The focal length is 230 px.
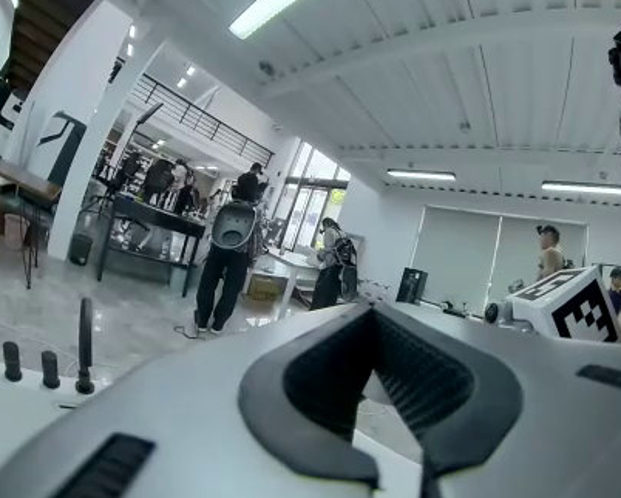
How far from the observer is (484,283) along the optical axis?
3.946 meters

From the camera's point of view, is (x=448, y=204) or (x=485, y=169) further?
(x=448, y=204)

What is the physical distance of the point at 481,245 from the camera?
399.5 cm

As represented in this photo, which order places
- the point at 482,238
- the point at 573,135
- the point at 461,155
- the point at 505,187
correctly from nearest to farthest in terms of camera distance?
the point at 573,135
the point at 461,155
the point at 505,187
the point at 482,238

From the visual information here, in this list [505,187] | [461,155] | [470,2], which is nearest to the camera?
[470,2]

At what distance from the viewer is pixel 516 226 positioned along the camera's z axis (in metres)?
3.498

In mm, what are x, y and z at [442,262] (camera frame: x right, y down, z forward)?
(2765, 386, 4514)

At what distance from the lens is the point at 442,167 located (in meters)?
3.372

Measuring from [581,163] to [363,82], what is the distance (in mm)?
2840

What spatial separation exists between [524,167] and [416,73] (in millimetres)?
2330

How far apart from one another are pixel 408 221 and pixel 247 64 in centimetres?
428.4

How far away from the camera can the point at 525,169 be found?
2358 mm

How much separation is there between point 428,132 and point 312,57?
1767 millimetres

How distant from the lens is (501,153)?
2160mm

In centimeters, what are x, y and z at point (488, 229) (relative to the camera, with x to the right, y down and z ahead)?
(358.8, -23.4, 387.8)

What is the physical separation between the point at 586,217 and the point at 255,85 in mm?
6198

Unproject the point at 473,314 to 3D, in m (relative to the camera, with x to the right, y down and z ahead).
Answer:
(3.102, 1.475, 3.966)

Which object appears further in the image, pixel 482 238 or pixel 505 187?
pixel 482 238

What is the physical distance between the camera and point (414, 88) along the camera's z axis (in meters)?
1.858

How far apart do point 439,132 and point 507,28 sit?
1.796 meters

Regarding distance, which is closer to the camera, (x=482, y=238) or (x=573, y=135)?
(x=573, y=135)

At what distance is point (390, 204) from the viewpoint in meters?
5.124

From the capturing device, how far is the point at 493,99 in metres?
1.472
